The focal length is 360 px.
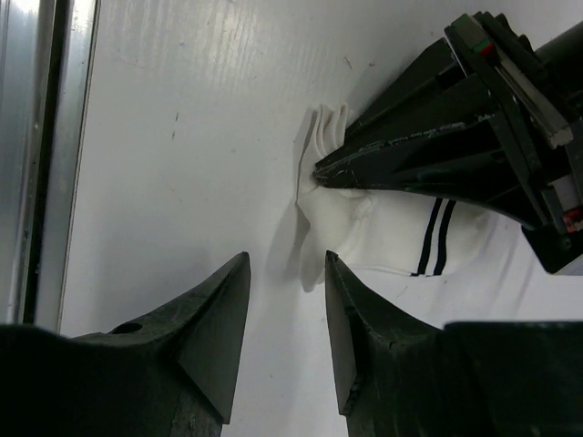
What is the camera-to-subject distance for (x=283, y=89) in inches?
6.67

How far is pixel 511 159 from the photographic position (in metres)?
0.146

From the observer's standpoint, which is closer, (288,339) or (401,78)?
(401,78)

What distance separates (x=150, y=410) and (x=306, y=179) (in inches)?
5.49

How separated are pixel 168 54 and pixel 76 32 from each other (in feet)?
0.107

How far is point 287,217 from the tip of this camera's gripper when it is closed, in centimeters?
4.4

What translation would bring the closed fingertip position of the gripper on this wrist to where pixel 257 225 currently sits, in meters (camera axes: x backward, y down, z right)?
(-0.033, -0.014, -0.016)

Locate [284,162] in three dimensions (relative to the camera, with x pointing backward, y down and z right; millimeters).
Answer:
(-180, -27, -7)

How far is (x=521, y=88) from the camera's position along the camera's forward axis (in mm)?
128

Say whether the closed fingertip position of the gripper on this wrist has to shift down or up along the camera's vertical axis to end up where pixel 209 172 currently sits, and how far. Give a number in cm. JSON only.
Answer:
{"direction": "up", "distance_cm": 3.9}

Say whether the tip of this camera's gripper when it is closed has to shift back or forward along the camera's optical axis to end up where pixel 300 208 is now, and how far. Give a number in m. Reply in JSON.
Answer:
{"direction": "forward", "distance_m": 0.042}

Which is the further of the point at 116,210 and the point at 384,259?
the point at 384,259

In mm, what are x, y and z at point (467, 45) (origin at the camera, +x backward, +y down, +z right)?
(-146, -71, 70)

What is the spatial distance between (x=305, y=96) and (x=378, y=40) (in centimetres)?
5.1

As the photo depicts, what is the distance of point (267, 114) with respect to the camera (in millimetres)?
169

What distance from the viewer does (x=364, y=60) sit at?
0.184m

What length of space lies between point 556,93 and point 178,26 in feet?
0.467

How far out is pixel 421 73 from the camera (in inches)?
6.10

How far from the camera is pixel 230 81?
0.158 meters

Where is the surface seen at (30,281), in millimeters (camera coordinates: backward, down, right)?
(-145, 27, -110)

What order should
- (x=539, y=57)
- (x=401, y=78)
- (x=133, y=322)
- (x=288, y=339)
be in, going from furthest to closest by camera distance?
(x=288, y=339) > (x=401, y=78) > (x=539, y=57) > (x=133, y=322)

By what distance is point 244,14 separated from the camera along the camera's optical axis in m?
0.153

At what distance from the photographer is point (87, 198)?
14.7cm

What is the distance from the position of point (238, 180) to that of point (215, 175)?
0.011m

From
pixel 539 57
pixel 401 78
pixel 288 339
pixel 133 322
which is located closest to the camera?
pixel 133 322

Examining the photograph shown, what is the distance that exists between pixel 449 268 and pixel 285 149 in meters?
0.155

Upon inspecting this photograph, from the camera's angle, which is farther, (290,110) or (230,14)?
(290,110)
